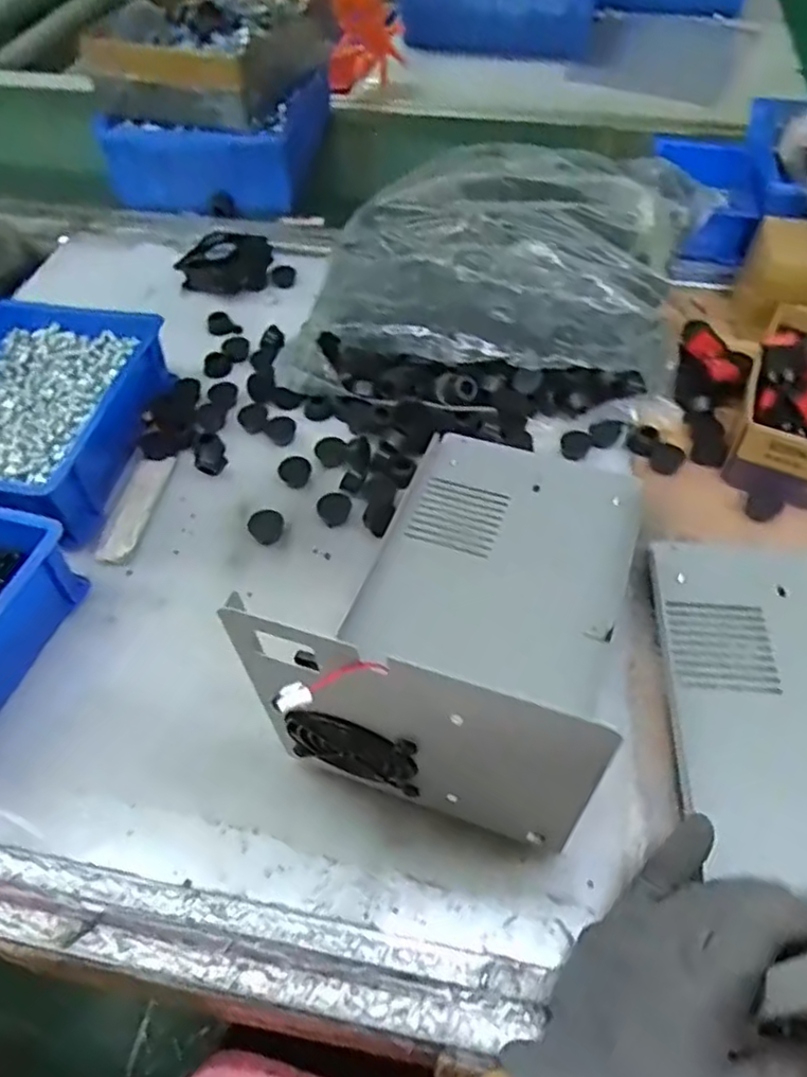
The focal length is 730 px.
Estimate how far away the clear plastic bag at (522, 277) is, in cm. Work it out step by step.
Opposite edges: (280, 353), (672, 389)
True size ≈ 34.6 cm
Apparent size = √((672 - 280)² + (389 - 353)²) = 394 px
Distance from the camera = focal length · true size / apparent size = 730 · 34.6 / 394 = 64.1 cm
